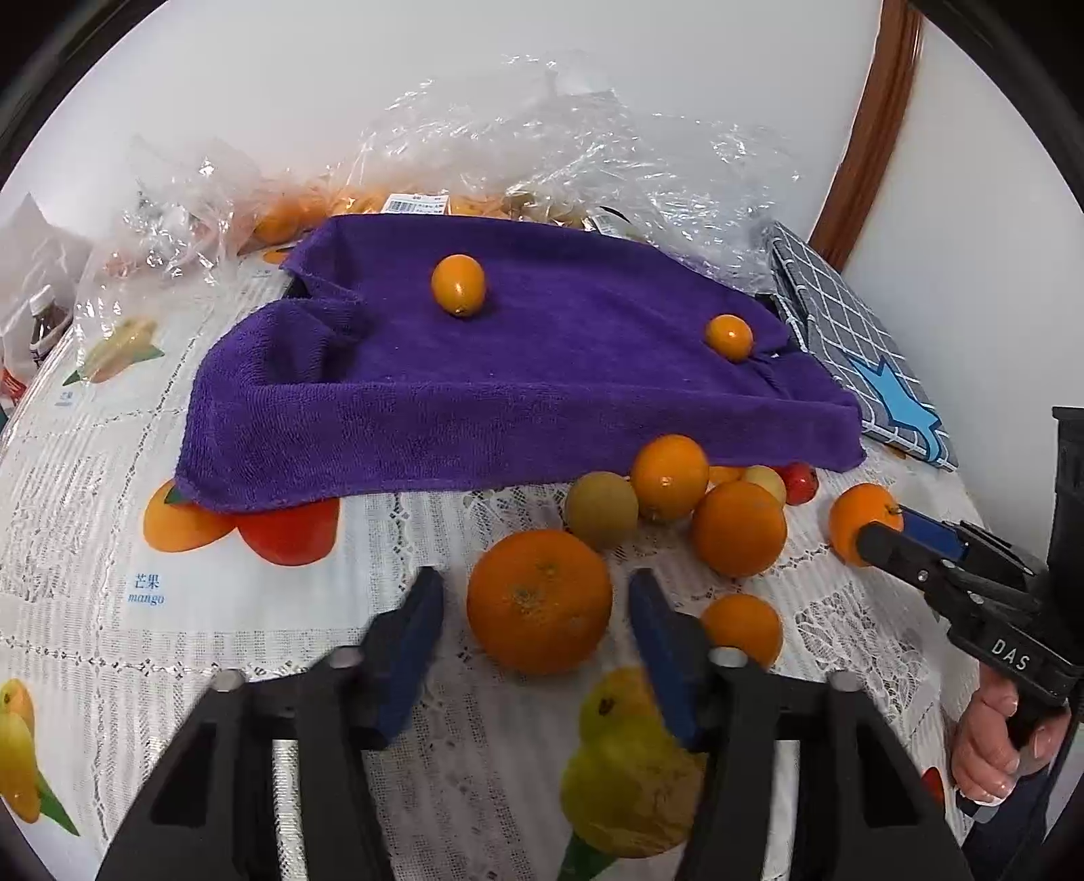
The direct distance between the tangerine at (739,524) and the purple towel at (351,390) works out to 142 millimeters.
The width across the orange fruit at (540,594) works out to 39 millimeters.
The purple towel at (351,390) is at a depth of 122 millimeters.
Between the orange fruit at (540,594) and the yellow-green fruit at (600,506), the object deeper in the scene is the yellow-green fruit.
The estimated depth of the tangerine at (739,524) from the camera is 139 millimeters.
